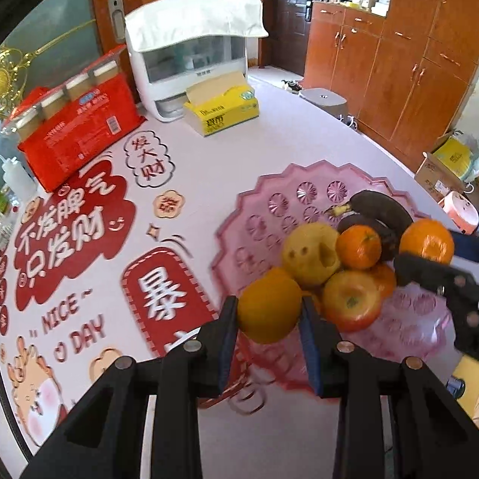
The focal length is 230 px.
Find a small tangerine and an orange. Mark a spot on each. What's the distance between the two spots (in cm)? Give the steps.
Small tangerine: at (359, 246), depth ~ 20.4 cm
Orange: at (269, 310), depth ~ 10.3 cm
Difference across the image ~ 9.0 cm
Depth difference = 20.4 - 10.3 = 10.1 cm
Distance = sqrt(difference across the image**2 + depth difference**2) = sqrt(9.0**2 + 10.1**2) = 13.5 cm
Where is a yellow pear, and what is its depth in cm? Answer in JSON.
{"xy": [310, 252], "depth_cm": 22.4}
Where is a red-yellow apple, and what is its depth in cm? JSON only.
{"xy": [351, 300], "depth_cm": 20.7}
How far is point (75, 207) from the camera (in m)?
0.326
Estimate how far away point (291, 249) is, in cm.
23.1
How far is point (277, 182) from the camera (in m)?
0.271
